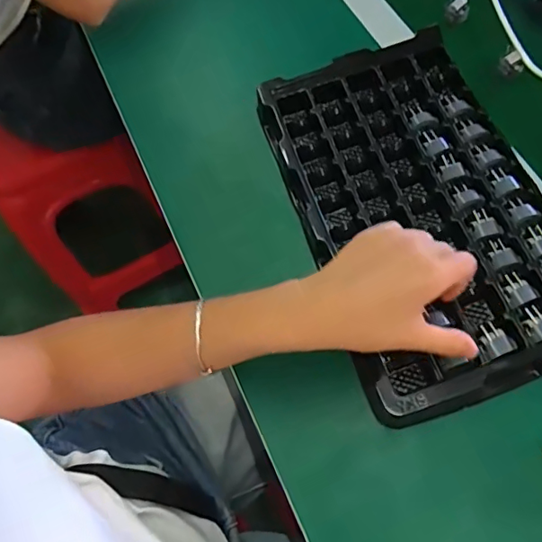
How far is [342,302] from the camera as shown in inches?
14.23

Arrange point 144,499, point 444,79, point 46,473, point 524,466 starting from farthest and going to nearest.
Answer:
1. point 444,79
2. point 144,499
3. point 524,466
4. point 46,473

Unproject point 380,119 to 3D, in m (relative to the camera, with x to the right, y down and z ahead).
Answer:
(0.111, -0.154, 0.525)

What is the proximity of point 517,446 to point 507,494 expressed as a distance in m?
0.037

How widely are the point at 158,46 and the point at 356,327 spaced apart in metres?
0.611

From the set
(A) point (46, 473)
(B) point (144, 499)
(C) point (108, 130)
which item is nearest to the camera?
(A) point (46, 473)

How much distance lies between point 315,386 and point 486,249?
18.8 centimetres

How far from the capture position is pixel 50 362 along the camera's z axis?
1.297 feet

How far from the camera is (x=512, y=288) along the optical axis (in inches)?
16.54

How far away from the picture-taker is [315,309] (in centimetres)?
36.6

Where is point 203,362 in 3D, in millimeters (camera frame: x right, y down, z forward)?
(-50, 69, 391)

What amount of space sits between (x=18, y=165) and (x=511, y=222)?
2.632 ft

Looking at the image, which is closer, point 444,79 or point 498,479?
point 498,479

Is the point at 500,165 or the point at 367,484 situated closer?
the point at 367,484

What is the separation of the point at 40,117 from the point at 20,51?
3.95 inches

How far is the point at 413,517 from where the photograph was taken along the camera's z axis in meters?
0.394

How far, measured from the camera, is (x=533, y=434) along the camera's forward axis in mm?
391

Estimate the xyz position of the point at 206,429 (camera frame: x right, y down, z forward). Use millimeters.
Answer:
(-70, 172, 568)

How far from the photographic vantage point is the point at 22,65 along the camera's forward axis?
30.50 inches

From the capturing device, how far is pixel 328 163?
526 mm

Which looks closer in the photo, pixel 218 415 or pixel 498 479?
pixel 498 479

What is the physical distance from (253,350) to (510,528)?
9.11 inches

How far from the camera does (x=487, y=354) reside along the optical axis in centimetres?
40.2
